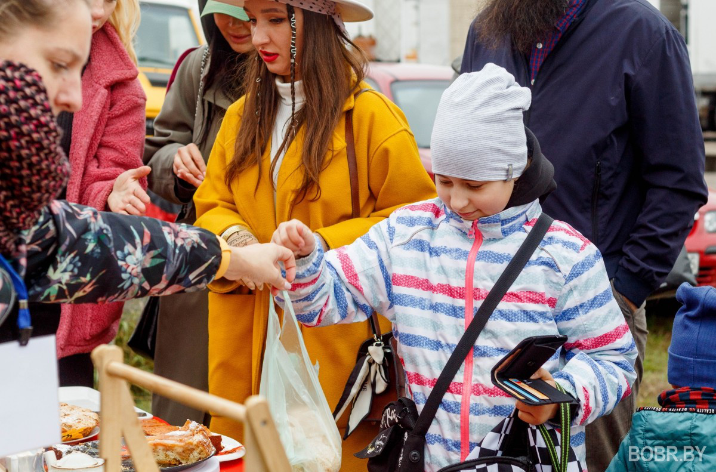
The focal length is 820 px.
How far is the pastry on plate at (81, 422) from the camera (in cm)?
218.4
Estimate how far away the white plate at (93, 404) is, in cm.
249.4
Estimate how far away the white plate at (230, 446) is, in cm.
205.7
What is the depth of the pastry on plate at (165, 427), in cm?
211.1
